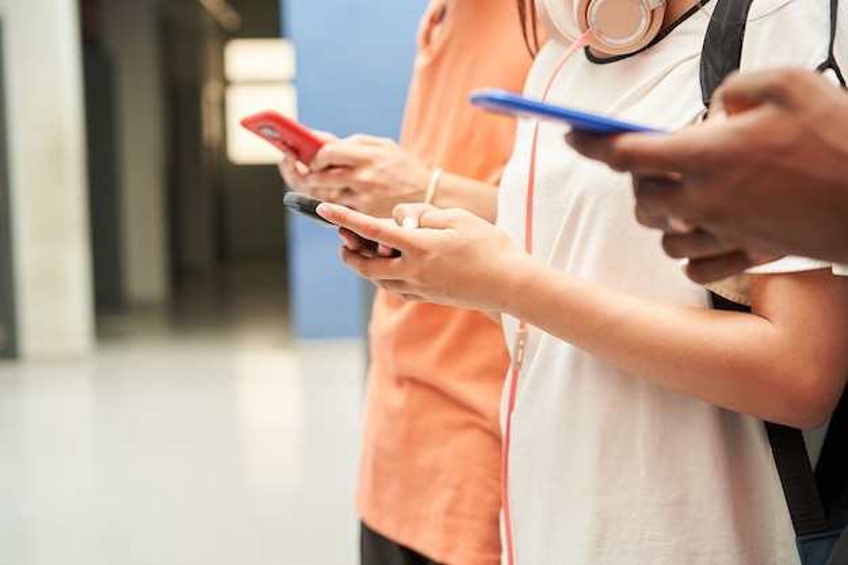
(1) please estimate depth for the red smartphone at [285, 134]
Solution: 1.432 m
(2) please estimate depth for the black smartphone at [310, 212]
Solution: 1.174 m
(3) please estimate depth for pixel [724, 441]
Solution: 1.091 m
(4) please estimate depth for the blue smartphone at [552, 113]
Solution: 0.828 m
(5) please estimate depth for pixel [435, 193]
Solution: 1.360 m
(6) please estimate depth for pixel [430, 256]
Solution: 1.097 m
